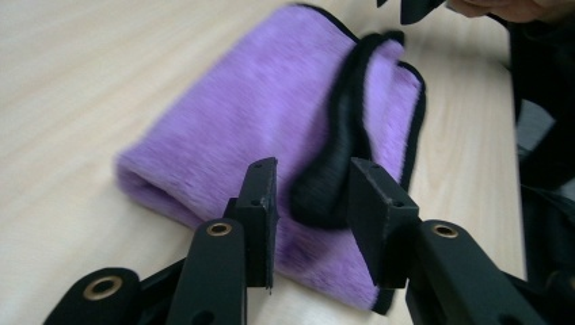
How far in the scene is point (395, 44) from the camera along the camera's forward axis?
21.8cm

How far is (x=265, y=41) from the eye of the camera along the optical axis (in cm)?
22.1

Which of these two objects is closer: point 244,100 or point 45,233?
point 45,233

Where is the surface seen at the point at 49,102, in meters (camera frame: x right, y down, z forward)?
(-0.140, -0.035, 0.172)

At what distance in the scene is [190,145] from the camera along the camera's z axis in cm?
15.7

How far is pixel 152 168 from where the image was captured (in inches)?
5.62

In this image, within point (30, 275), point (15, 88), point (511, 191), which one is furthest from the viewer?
point (511, 191)

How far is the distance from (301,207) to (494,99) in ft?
0.923

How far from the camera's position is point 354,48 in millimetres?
216

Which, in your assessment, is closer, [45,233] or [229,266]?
[229,266]

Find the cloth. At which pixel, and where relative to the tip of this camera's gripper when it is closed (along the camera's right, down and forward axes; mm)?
(259,114), offset (-27, -36, 68)

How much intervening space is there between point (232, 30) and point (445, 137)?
20.1 cm

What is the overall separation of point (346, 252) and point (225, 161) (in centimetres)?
7.7

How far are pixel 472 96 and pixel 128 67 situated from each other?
0.305 metres

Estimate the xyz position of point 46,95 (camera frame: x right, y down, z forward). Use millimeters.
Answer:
(-143, -40, 174)

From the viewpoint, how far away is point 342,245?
13.6 centimetres

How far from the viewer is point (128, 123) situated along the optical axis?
17.7cm

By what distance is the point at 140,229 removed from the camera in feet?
0.479
